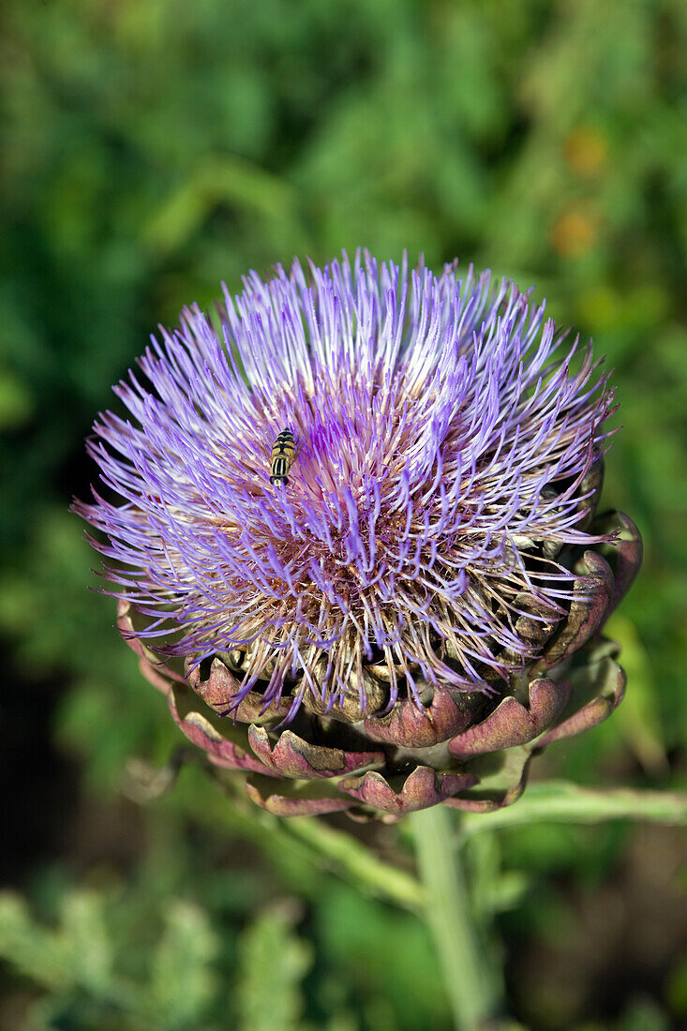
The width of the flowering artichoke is 13.5 cm.
